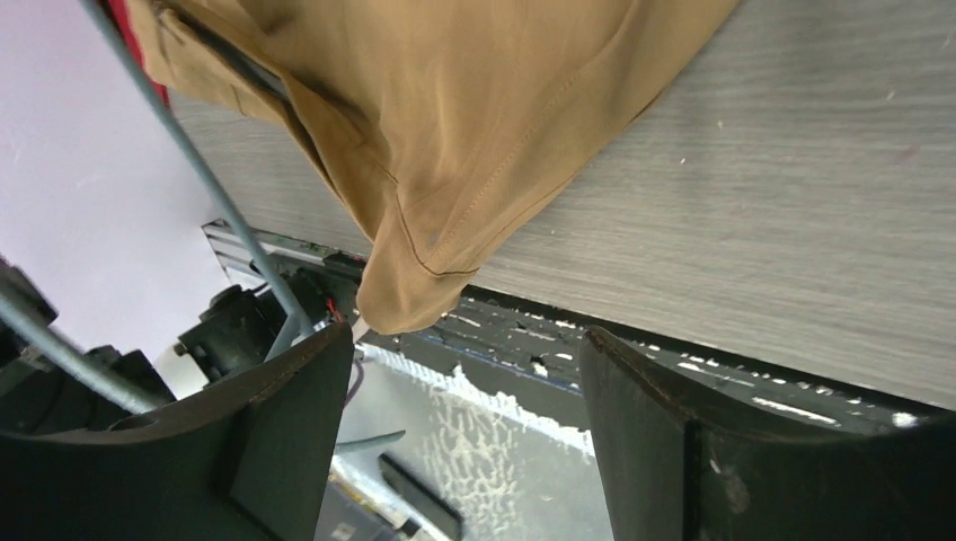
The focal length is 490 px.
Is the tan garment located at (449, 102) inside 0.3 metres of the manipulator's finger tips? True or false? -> True
